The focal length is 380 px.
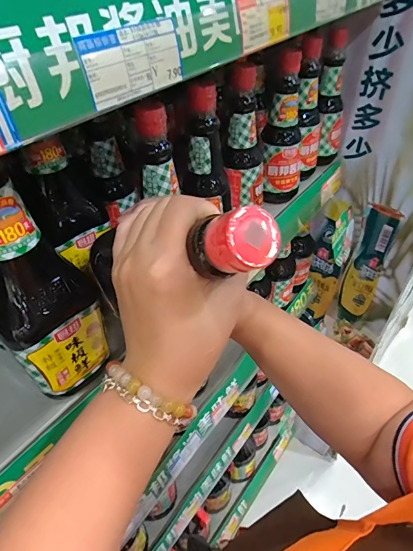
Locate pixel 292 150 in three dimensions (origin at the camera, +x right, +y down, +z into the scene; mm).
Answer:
(125, -183, 552)

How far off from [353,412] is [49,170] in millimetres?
372

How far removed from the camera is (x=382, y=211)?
0.744 m

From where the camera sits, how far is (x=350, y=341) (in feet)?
3.235

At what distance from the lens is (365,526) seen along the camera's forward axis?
284 millimetres

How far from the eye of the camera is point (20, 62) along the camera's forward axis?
18.3cm

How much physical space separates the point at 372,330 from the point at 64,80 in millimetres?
899

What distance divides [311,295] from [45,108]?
792mm

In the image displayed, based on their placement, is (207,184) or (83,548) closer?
(83,548)

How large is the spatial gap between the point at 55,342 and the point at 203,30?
0.265 m

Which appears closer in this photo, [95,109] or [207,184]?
[95,109]

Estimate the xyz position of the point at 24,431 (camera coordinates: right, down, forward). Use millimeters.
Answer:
(-168, 143, 346)

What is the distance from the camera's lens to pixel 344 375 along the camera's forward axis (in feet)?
1.178

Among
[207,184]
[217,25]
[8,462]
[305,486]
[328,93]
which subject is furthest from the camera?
[305,486]

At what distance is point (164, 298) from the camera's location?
20.8cm

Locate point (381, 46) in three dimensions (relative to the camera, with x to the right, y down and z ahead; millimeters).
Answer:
(275, -359, 592)

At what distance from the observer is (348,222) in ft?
2.136

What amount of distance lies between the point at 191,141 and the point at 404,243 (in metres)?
0.536

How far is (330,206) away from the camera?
807 mm

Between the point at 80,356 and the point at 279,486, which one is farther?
the point at 279,486

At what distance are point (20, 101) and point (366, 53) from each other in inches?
24.12

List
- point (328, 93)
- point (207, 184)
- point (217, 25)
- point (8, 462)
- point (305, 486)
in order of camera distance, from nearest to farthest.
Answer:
point (217, 25) → point (8, 462) → point (207, 184) → point (328, 93) → point (305, 486)

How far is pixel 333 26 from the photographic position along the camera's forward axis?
57.6 cm
